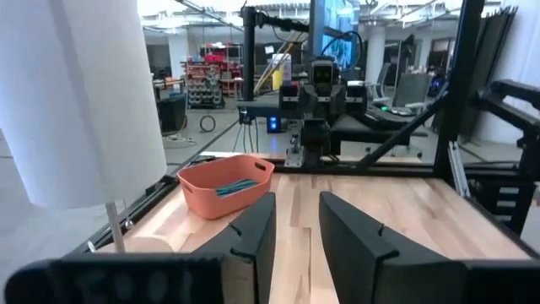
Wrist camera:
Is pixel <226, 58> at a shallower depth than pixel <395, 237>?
No
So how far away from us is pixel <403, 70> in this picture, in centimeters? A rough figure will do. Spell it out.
Four hundred three centimetres
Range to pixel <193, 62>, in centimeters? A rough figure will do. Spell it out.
Four hundred seventy-five centimetres
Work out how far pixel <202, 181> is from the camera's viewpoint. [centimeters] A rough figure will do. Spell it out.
Seventy-four centimetres
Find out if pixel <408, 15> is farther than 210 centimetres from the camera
Yes
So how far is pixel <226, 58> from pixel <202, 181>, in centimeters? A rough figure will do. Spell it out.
Four hundred fifty centimetres
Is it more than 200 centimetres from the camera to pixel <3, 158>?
Yes
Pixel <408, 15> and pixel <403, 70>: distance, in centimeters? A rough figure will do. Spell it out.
Eighty centimetres
